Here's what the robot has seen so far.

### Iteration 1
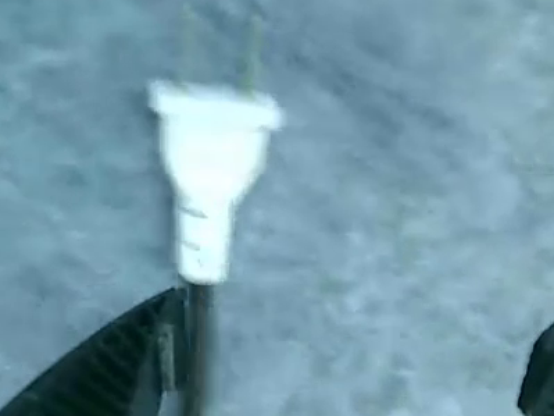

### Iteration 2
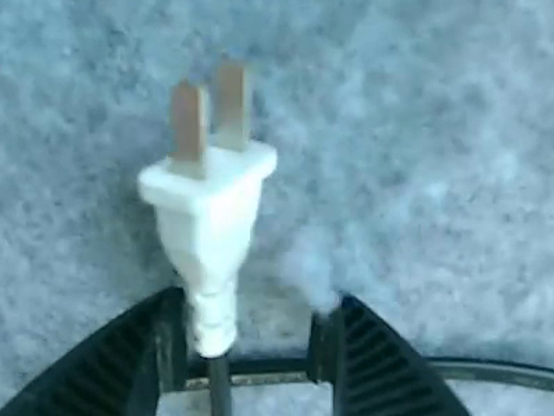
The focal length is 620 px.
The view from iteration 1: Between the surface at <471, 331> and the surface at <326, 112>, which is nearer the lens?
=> the surface at <326, 112>
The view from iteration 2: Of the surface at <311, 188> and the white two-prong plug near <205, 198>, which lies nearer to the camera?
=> the white two-prong plug near <205, 198>
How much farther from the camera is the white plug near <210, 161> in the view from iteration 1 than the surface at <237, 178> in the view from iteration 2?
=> 29mm
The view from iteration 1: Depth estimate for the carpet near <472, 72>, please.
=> 123mm
